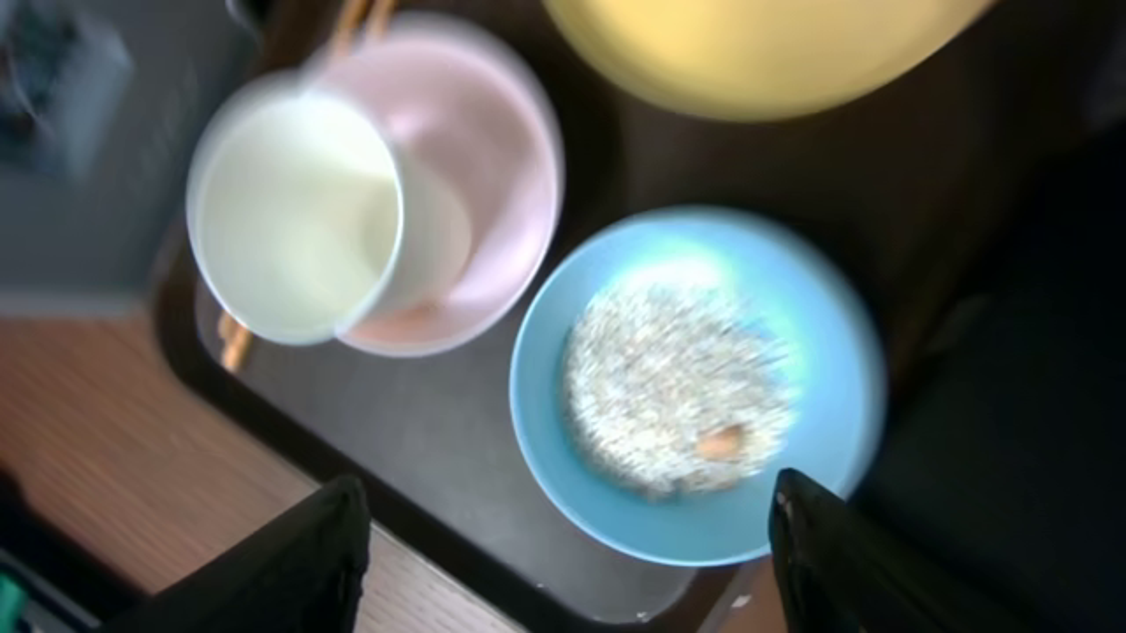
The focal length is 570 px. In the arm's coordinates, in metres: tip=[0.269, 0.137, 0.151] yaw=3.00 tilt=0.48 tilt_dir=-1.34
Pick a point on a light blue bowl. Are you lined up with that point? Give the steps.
Light blue bowl: at (697, 530)
Going straight down, the gripper lands at: (623, 406)
Error right in the image: about 0.029 m
Error up in the image: about -0.043 m
Image right, in the arm's axes = (cos(yaw), sin(yaw)) = (cos(3.00), sin(3.00)) = (-0.990, 0.141)
Image up, in the arm's axes = (-sin(yaw), cos(yaw)) = (-0.141, -0.990)
Move = error right * image right + error up * image up = 0.029 * (-0.990, 0.141) + (-0.043) * (-0.141, -0.990) = (-0.023, 0.047) m
Goal = tip + move = (0.269, 0.137) + (-0.023, 0.047) = (0.246, 0.184) m
Distance to move = sqrt((-0.023)^2 + 0.047^2) = 0.052 m
Lined up (within 0.02 m)? 0.052 >= 0.02, so no
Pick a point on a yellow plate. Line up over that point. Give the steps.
Yellow plate: at (736, 60)
Going straight down, the gripper lands at: (623, 406)
Error right in the image: about 0.046 m
Error up in the image: about 0.141 m
Image right, in the arm's axes = (cos(yaw), sin(yaw)) = (cos(3.00), sin(3.00)) = (-0.990, 0.141)
Image up, in the arm's axes = (-sin(yaw), cos(yaw)) = (-0.141, -0.990)
Move = error right * image right + error up * image up = 0.046 * (-0.990, 0.141) + 0.141 * (-0.141, -0.990) = (-0.065, -0.133) m
Goal = tip + move = (0.269, 0.137) + (-0.065, -0.133) = (0.204, 0.004) m
Distance to move = sqrt((-0.065)^2 + (-0.133)^2) = 0.148 m
Lined up to begin with (within 0.02 m)? 0.148 >= 0.02, so no
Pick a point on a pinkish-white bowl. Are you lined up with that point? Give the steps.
Pinkish-white bowl: at (440, 81)
Going straight down, the gripper lands at: (623, 406)
Error right in the image: about -0.066 m
Error up in the image: about 0.125 m
Image right, in the arm's axes = (cos(yaw), sin(yaw)) = (cos(3.00), sin(3.00)) = (-0.990, 0.141)
Image up, in the arm's axes = (-sin(yaw), cos(yaw)) = (-0.141, -0.990)
Move = error right * image right + error up * image up = -0.066 * (-0.990, 0.141) + 0.125 * (-0.141, -0.990) = (0.048, -0.133) m
Goal = tip + move = (0.269, 0.137) + (0.048, -0.133) = (0.317, 0.004) m
Distance to move = sqrt(0.048^2 + (-0.133)^2) = 0.141 m
Lined up (within 0.02 m)? 0.141 >= 0.02, so no
